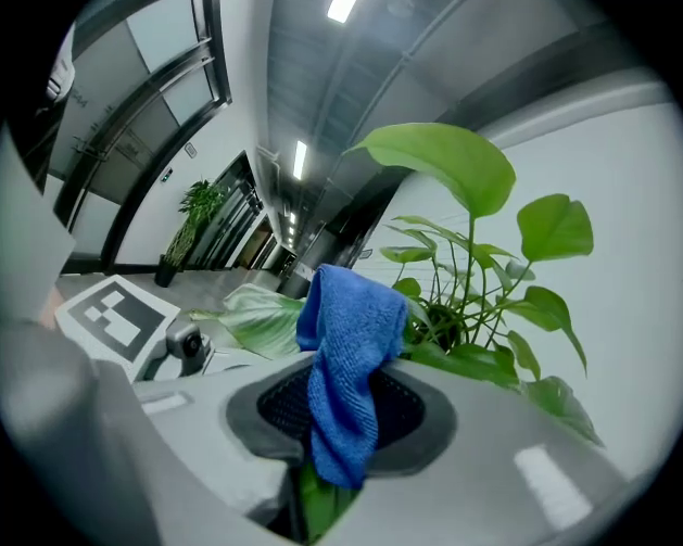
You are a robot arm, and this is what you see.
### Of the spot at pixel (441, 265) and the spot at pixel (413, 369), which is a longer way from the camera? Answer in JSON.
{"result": "spot at pixel (441, 265)"}

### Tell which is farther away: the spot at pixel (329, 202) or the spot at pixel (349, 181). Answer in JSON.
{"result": "spot at pixel (329, 202)"}

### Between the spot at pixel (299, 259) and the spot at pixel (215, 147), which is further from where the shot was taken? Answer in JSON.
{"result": "spot at pixel (299, 259)"}

